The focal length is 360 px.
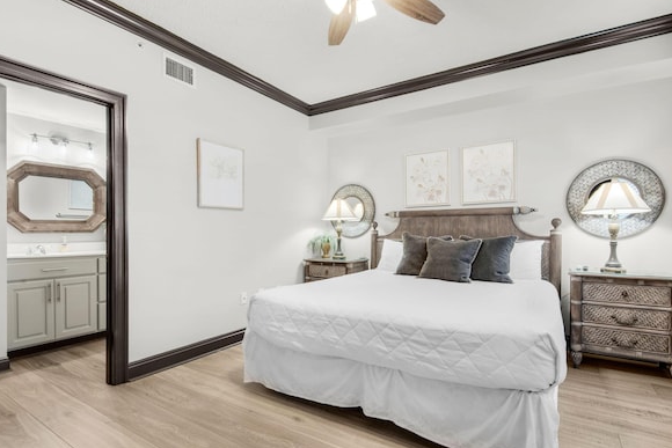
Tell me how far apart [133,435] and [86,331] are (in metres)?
2.34

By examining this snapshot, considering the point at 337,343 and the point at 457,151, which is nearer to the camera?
the point at 337,343

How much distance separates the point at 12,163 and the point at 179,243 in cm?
239

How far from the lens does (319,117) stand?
177 inches

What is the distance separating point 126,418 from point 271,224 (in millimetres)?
2258

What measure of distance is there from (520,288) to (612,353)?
91 centimetres

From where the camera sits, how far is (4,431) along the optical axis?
77.6 inches

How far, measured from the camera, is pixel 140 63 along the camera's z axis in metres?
2.75

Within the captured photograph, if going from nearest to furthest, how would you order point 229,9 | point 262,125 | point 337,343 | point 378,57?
point 337,343
point 229,9
point 378,57
point 262,125

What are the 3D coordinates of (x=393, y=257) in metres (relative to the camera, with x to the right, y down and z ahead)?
(0.60, 0.35, 3.74)

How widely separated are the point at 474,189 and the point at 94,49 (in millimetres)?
3485

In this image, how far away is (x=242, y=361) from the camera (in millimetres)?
3071

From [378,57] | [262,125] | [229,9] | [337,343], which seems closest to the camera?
[337,343]

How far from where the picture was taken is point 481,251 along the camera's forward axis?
311 cm

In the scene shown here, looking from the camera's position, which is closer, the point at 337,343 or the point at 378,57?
the point at 337,343

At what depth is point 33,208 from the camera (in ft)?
12.9

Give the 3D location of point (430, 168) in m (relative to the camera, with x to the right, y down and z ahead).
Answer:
(1.07, -0.63, 4.10)

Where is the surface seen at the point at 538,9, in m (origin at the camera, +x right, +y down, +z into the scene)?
(1.43, -1.51, 2.55)

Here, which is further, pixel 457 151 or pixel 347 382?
pixel 457 151

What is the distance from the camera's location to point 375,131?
177 inches

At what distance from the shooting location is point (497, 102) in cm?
350

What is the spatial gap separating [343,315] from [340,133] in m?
3.12

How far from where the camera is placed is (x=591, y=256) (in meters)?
3.25
